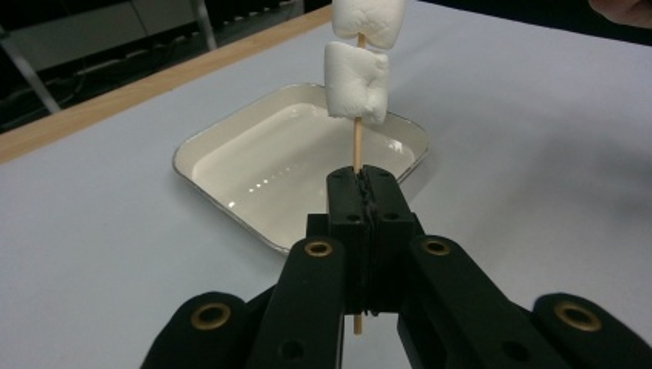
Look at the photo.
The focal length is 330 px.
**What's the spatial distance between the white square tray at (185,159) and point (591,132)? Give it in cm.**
33.0 cm.

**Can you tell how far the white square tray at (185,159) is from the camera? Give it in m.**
0.250 m.

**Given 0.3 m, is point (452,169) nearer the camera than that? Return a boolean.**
True

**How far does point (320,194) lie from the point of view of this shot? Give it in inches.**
9.2 in.

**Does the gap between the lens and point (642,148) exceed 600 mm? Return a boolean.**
False

